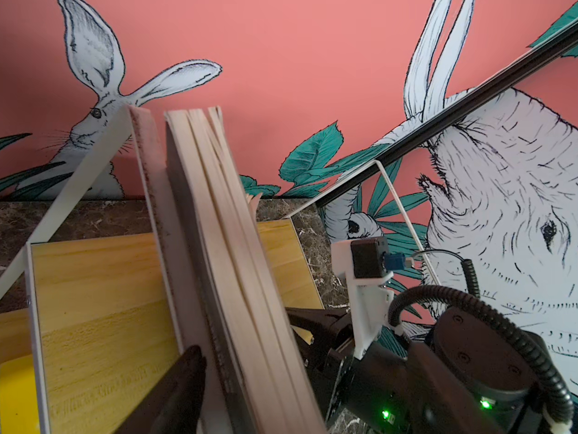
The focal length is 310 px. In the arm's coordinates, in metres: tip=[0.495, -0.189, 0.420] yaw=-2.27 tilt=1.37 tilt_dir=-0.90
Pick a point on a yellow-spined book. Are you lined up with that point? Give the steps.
Yellow-spined book: pixel (15, 412)
Where the gripper would land if lowered vertically: (233, 388)
Offset right in the picture ≈ -0.024 m
Offset up in the picture ≈ 0.038 m (measured in the arm's xy plane; from this camera angle, the point appears below the landing spot)
Picture right, in the arm's axes = (cos(yaw), sin(yaw)) = (cos(-2.27), sin(-2.27)) = (-0.644, -0.765)
Picture up, in the arm's axes = (-sin(yaw), cos(yaw)) = (0.765, -0.644)
Move = offset right × picture right + offset up × picture up = -0.024 × (-0.644, -0.765) + 0.038 × (0.765, -0.644) = (0.045, -0.006) m
New position = tip + move = (0.495, -0.189) + (0.045, -0.006) = (0.540, -0.195) m
Distance to move = √(0.045² + (-0.006)²) = 0.045 m
Lined up (within 0.02 m)? 0.045 ≥ 0.02, so no
